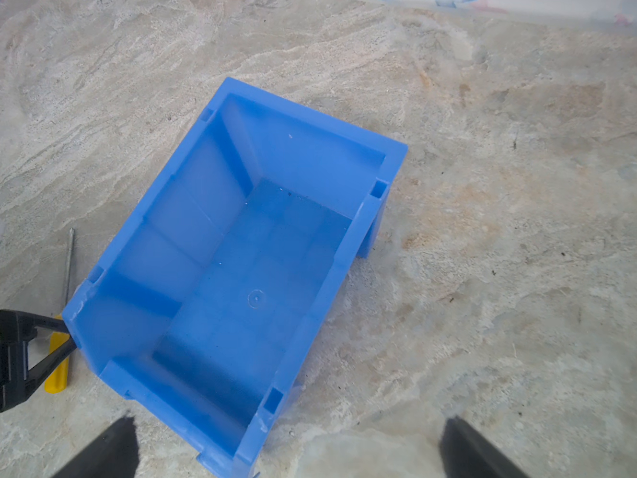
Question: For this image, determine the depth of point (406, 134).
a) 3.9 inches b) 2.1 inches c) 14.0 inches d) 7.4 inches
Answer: c

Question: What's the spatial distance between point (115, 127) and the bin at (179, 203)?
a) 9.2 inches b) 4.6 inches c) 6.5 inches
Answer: a

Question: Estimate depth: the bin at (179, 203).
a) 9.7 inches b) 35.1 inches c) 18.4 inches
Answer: a

